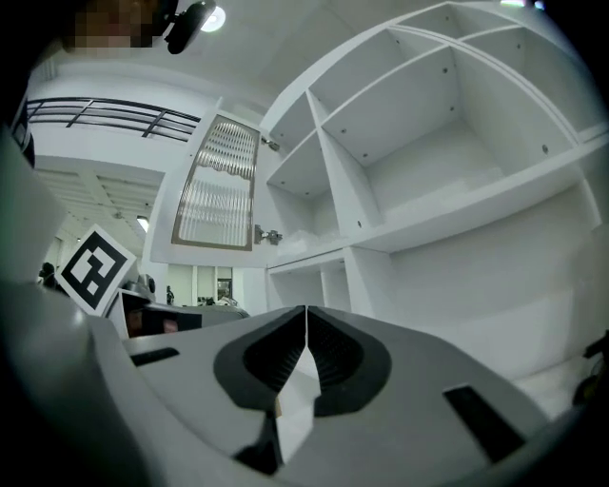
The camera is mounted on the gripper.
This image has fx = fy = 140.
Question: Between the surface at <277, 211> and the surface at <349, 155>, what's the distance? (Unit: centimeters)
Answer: 31 centimeters

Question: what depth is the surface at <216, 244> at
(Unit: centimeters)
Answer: 34 centimeters

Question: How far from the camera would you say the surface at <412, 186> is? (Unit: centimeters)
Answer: 36 centimeters

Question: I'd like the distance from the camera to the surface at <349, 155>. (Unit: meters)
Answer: 0.40 meters

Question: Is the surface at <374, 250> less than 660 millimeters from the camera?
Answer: Yes

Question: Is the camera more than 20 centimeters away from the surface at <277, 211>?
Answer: Yes

